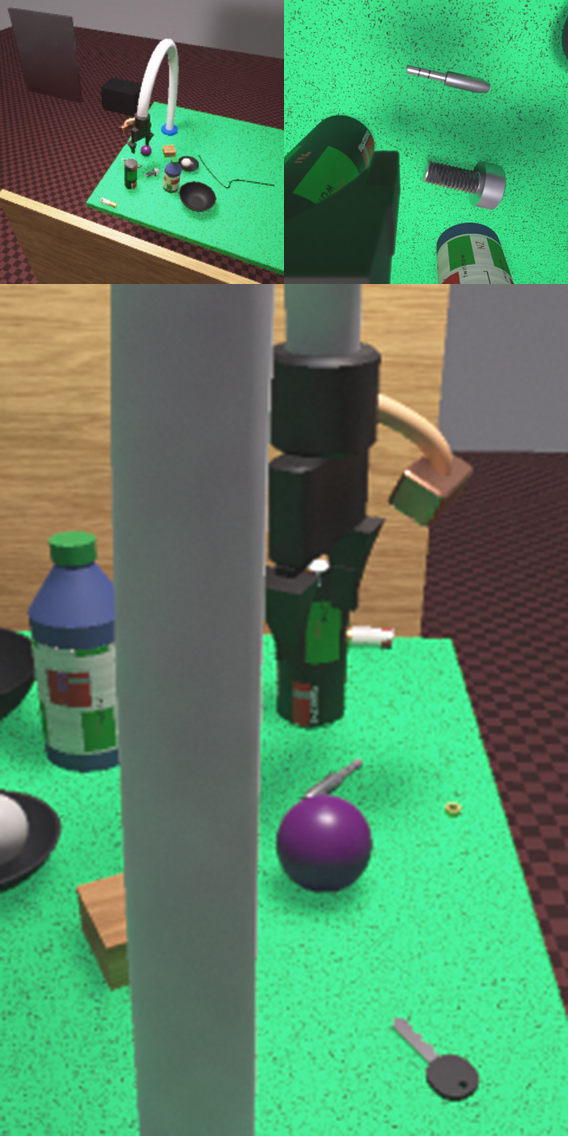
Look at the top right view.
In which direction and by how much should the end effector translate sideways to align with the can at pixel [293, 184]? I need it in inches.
Left by 3.5 in.
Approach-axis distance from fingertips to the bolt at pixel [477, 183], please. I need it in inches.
About 3.6 in.
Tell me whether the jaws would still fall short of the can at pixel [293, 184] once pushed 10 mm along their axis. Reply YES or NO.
YES.
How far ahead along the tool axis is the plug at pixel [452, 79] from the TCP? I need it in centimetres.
About 10.8 cm.
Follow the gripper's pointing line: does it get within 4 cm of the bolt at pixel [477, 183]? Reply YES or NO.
NO.
